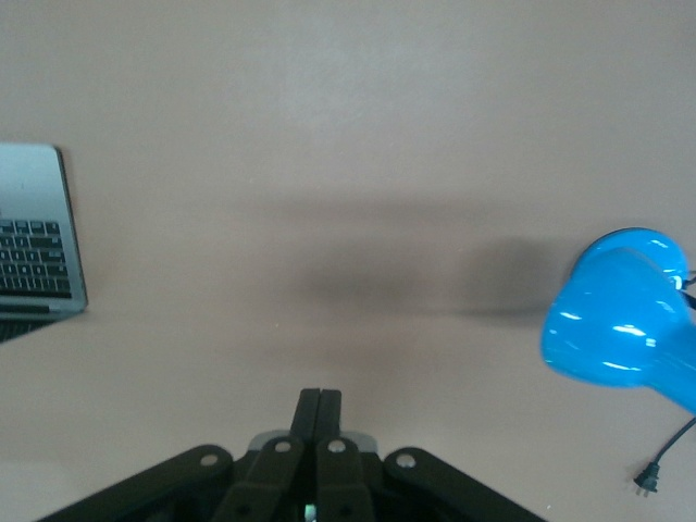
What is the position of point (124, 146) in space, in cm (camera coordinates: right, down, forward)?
(-26.8, -13.8, 49.5)

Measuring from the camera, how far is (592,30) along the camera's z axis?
0.445 m

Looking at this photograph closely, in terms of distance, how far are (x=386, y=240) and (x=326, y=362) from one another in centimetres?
18.9

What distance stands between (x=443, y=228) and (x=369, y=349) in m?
0.189

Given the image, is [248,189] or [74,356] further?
[74,356]

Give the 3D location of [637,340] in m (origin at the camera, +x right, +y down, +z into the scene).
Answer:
(0.195, 0.053, 0.283)

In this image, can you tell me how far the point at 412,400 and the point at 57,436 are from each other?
535 mm

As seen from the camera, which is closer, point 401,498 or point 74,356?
point 401,498

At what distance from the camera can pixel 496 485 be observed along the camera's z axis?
0.634m

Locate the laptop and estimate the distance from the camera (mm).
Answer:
(38, 246), 525 mm

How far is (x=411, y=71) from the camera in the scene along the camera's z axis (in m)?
0.462

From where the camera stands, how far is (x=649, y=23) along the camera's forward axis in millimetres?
442

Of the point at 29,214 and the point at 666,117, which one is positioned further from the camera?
the point at 29,214

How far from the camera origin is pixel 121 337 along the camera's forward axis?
0.572 metres

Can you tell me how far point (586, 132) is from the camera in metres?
0.477

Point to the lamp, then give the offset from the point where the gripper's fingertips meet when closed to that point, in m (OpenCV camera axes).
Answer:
(620, 322), offset (0.198, -0.018, 0.126)

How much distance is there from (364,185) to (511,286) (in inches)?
8.97

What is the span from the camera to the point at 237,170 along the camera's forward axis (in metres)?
0.500

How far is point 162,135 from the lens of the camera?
1.606 feet
